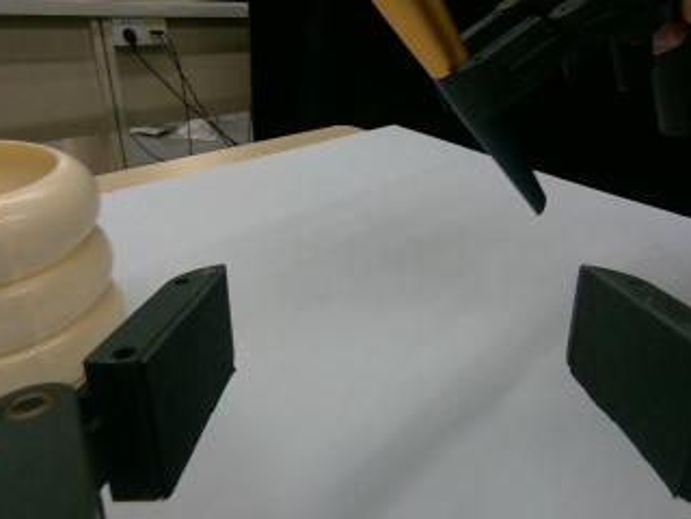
<question>For the point at x=635, y=364 and the point at x=419, y=405, whose distance to the camera is larger?</question>
<answer>The point at x=419, y=405.</answer>
<question>What distance separates the point at x=419, y=405 from the point at x=659, y=260? Give it in centimeters.</question>
<answer>28.3 centimeters.</answer>
<question>Is the point at x=432, y=353 more remote from the camera than the point at x=419, y=282?</question>
<answer>No.</answer>
<question>So how far away from us is the point at x=659, y=260 in this picture? Give it in centimeters.</question>
<answer>38.4 centimeters.</answer>
<question>Please give distance of the point at x=432, y=353 from the point at x=666, y=241. Give it in centimeters.</question>
<answer>29.4 centimeters.</answer>
<question>What is the distance between the point at x=419, y=282 and the point at x=55, y=351, measured point to point? Give it in centimeters.</question>
<answer>21.9 centimeters.</answer>
